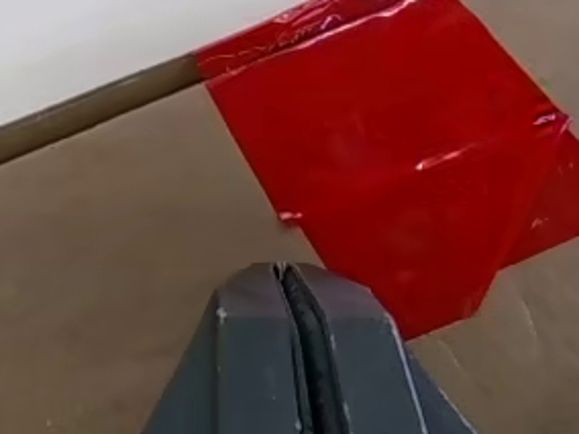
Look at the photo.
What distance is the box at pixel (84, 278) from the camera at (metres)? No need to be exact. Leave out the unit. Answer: 0.10
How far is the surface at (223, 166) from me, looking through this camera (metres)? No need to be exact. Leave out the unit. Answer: 0.12
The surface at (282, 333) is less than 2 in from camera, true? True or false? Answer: false
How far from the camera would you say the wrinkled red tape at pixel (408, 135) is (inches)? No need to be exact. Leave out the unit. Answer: 5
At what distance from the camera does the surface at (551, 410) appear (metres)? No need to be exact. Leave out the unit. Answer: 0.10
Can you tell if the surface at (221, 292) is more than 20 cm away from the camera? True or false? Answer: false
